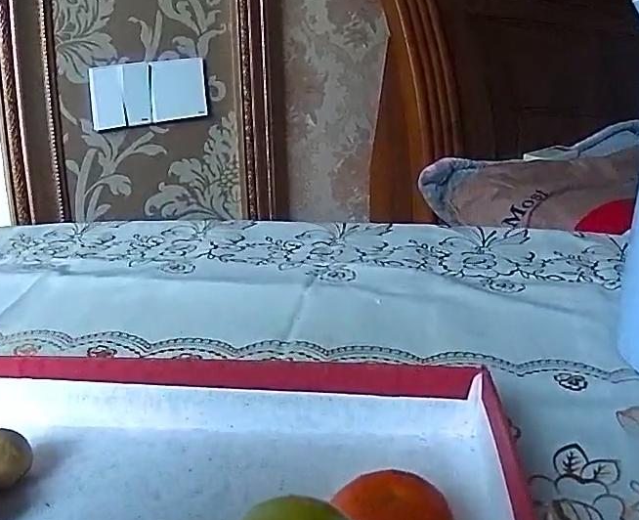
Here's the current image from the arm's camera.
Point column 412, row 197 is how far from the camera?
1.263 metres
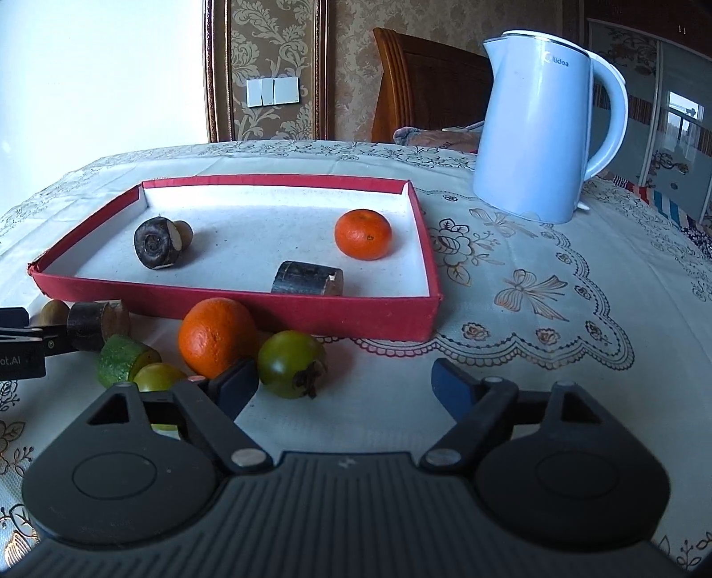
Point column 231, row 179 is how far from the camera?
0.336 metres
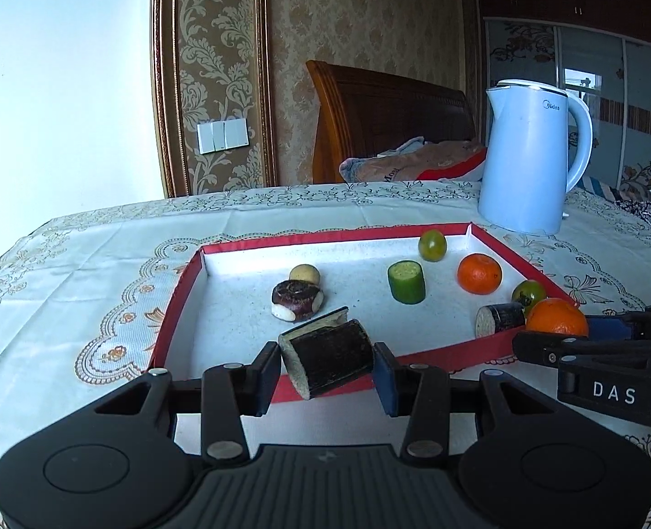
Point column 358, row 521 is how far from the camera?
0.042 metres
